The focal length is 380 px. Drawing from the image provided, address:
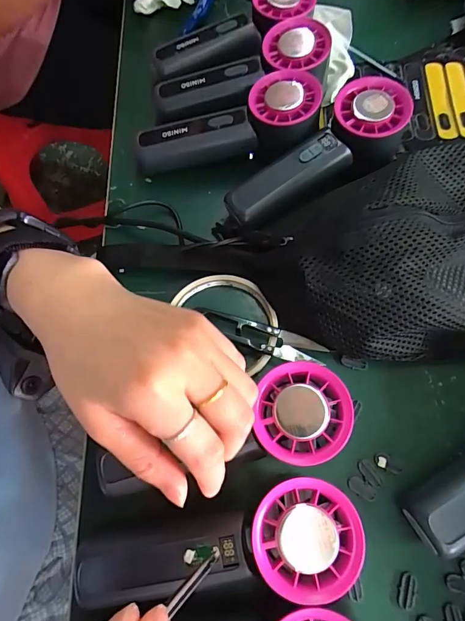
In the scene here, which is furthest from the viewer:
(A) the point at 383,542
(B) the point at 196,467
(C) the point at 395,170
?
(C) the point at 395,170

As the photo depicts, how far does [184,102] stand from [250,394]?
27.8 cm

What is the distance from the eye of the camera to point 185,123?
31.3cm

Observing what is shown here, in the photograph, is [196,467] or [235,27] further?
[235,27]

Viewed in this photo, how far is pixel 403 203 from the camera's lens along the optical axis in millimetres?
247

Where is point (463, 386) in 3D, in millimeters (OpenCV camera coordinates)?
(168, 55, 272)

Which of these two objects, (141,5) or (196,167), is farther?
(141,5)

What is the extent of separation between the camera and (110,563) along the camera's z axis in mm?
209

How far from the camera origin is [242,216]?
29.6 cm

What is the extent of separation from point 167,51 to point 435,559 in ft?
1.495

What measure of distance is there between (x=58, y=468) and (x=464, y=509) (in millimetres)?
290

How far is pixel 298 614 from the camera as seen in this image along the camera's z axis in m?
0.184

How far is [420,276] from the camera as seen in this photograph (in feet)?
0.787

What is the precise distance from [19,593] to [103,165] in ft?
3.858

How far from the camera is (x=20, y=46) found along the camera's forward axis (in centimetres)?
58.2

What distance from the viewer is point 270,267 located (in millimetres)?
271

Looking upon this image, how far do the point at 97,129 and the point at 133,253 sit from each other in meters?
0.465

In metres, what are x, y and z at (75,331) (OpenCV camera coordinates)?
(-0.077, 0.010, 0.185)

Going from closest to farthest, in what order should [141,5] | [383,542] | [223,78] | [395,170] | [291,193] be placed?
[383,542]
[395,170]
[291,193]
[223,78]
[141,5]

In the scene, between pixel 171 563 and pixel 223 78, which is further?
pixel 223 78

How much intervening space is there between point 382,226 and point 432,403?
134mm

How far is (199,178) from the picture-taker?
338 mm

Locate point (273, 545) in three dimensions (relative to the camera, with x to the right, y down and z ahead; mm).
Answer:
(21, 123, 196)
